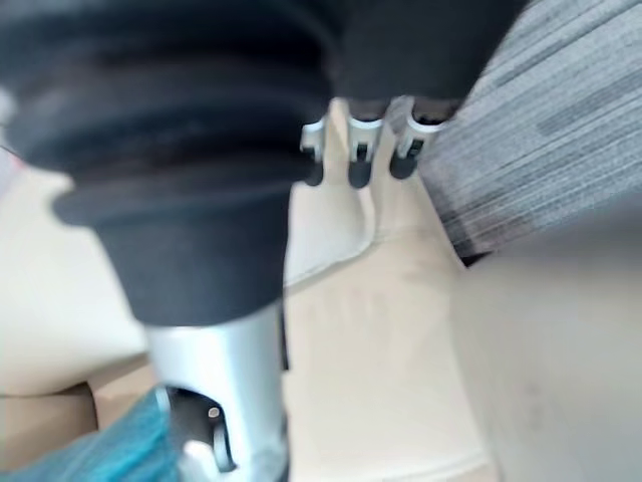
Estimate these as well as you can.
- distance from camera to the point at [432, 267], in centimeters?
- Approx. 25.7 cm.
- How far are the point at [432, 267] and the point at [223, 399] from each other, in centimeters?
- Approx. 23.0 cm.
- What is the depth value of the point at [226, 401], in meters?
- Approx. 0.063 m.
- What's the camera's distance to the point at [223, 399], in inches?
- Approx. 2.5 in.
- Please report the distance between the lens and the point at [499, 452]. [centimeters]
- Approx. 21.7 cm.
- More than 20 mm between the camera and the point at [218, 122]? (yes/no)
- Yes.
